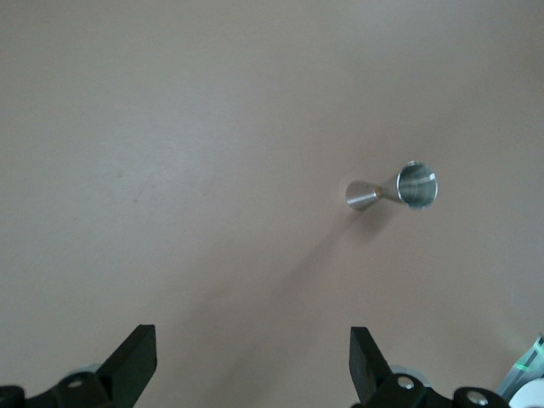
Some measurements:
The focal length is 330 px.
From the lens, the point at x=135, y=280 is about 36 cm away.
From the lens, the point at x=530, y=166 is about 53 cm away.
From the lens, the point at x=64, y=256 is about 34 cm away.
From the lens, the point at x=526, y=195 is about 52 cm away.
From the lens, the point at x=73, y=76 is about 35 cm away.
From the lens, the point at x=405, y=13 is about 47 cm away.
